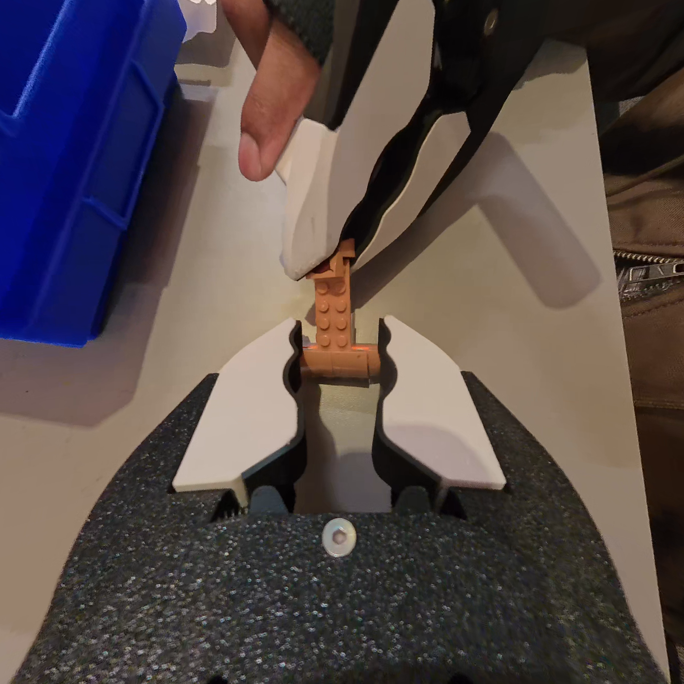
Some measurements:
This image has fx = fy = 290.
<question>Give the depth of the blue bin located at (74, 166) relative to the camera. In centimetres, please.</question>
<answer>roughly 12.1 cm</answer>
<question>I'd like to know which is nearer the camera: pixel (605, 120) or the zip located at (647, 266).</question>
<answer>the zip located at (647, 266)</answer>
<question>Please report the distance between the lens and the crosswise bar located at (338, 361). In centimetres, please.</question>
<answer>roughly 13.0 cm</answer>
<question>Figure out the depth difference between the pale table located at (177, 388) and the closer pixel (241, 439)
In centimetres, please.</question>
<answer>roughly 8.2 cm</answer>
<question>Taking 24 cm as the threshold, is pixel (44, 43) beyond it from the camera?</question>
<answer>no</answer>
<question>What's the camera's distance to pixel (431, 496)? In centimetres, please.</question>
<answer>roughly 6.5 cm</answer>
